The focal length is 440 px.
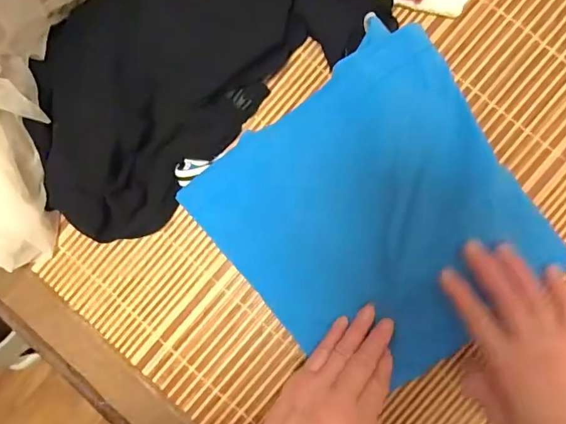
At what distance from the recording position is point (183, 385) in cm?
40.6

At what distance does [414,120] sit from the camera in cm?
36.1

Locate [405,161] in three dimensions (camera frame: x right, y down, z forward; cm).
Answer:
(10.4, -4.3, 36.7)

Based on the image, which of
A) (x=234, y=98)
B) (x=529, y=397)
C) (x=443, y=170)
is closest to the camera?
(x=529, y=397)

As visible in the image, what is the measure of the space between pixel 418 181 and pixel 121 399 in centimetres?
33.0

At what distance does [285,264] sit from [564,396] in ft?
0.75

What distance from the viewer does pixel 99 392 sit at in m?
0.41

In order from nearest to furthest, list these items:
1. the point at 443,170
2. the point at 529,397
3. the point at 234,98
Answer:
the point at 529,397
the point at 443,170
the point at 234,98

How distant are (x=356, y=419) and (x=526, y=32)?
0.36 metres

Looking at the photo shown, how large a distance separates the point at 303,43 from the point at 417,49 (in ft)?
0.35

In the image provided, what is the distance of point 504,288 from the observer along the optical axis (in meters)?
0.33

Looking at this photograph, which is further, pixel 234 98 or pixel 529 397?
pixel 234 98

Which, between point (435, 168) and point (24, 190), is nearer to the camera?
point (435, 168)

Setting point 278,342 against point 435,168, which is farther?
point 278,342

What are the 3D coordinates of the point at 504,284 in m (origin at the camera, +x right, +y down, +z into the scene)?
(0.171, 0.056, 0.329)

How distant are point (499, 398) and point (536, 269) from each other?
105 millimetres

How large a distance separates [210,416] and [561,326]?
0.30 metres

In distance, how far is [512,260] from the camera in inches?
13.48

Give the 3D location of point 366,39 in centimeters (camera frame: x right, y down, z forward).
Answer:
(7.2, -14.7, 37.2)

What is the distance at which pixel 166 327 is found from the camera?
41.4 centimetres

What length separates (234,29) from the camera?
389 mm

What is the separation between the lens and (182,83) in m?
0.39

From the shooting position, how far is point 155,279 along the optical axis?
1.382ft
